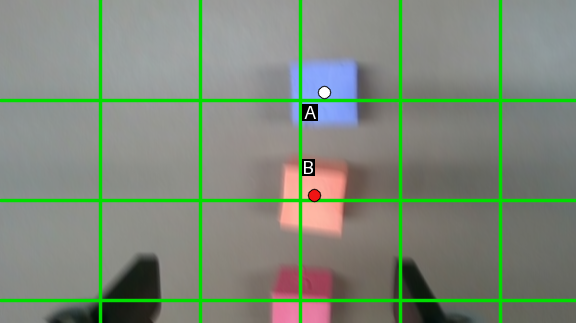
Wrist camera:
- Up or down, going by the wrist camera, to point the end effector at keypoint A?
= up
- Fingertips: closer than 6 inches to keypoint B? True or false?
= false
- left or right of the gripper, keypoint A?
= right
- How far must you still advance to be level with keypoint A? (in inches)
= 8.5
